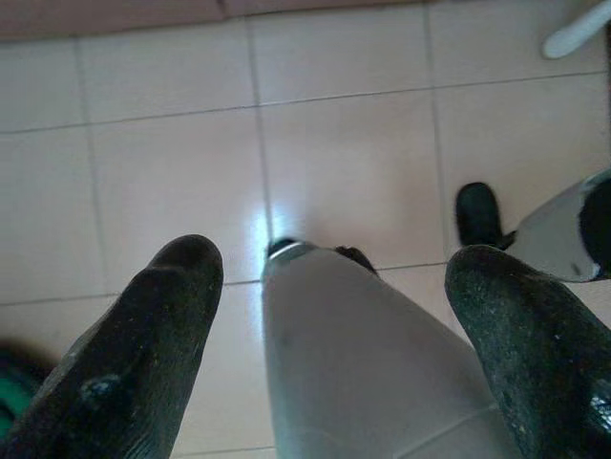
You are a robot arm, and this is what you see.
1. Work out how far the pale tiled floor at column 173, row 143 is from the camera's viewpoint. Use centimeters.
Roughly 63.7 centimeters from the viewpoint.
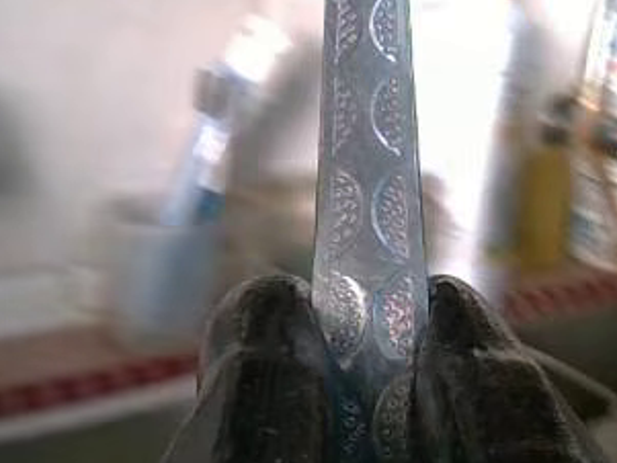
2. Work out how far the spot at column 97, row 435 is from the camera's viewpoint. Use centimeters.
Roughly 41.8 centimeters from the viewpoint.
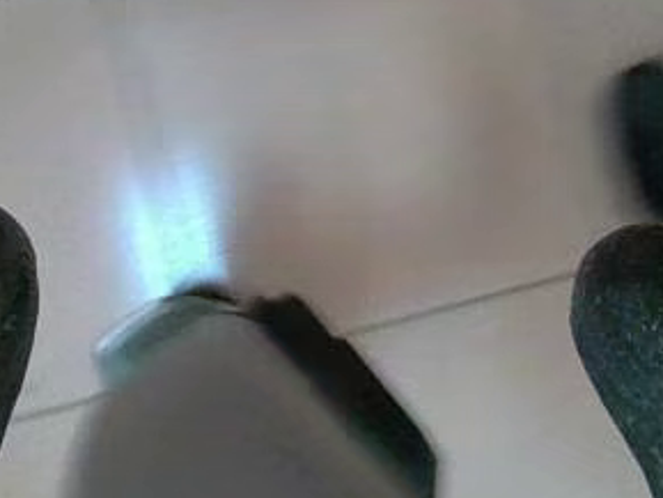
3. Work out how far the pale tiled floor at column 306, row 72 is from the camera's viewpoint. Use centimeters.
Roughly 64.6 centimeters from the viewpoint.
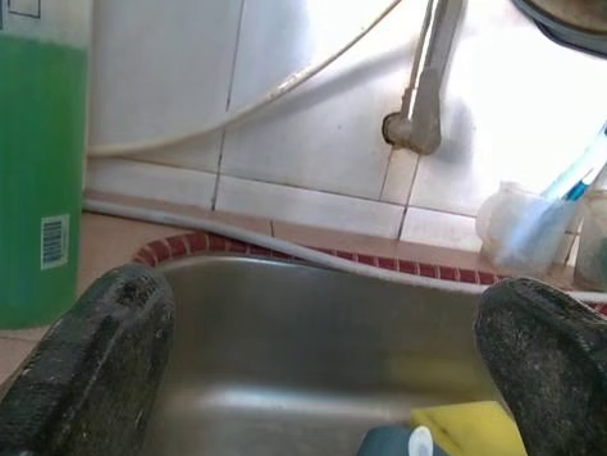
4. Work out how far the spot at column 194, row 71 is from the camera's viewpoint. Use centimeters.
Roughly 45.0 centimeters from the viewpoint.
